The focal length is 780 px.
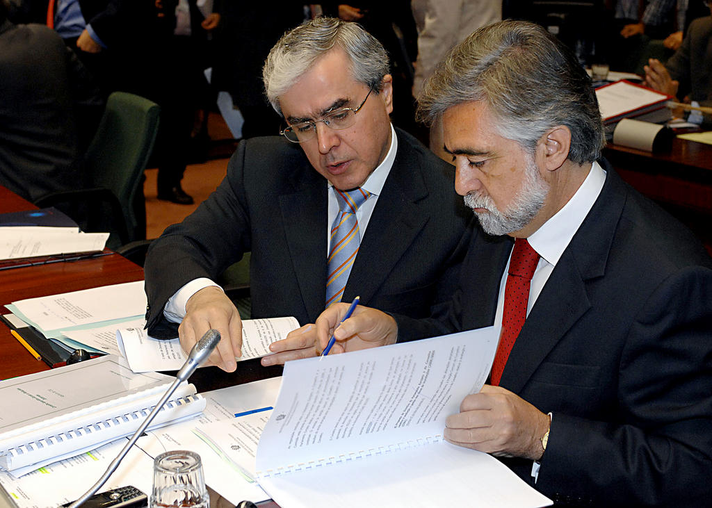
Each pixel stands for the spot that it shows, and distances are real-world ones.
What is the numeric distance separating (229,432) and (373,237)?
0.75 meters

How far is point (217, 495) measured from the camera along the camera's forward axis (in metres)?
1.16

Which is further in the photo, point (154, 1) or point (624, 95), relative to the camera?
point (154, 1)

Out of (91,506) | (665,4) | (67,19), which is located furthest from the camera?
(665,4)

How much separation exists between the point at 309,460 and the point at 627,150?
2.69m

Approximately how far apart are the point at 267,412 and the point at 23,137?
101 inches

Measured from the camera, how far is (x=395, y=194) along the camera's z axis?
6.50 feet

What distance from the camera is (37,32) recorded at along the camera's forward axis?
11.0ft

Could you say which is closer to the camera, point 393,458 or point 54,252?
point 393,458

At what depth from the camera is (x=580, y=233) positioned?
4.88 feet

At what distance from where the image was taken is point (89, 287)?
2098 mm

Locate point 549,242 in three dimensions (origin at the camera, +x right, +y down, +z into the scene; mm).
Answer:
(386, -24, 1550)

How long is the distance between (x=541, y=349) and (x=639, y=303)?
0.67ft

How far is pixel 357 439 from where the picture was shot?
1.26m

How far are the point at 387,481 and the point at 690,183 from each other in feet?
8.28

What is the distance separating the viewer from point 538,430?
1359 mm

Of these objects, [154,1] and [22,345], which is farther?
[154,1]

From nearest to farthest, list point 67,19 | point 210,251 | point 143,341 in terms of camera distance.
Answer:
point 143,341
point 210,251
point 67,19

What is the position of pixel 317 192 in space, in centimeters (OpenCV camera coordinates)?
(-10, -16, 207)

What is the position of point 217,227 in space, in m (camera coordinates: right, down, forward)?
(-0.37, -0.07, 2.09)

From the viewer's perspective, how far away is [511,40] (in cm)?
147

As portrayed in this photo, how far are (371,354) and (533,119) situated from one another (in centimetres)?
57

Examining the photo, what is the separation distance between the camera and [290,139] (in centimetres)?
204
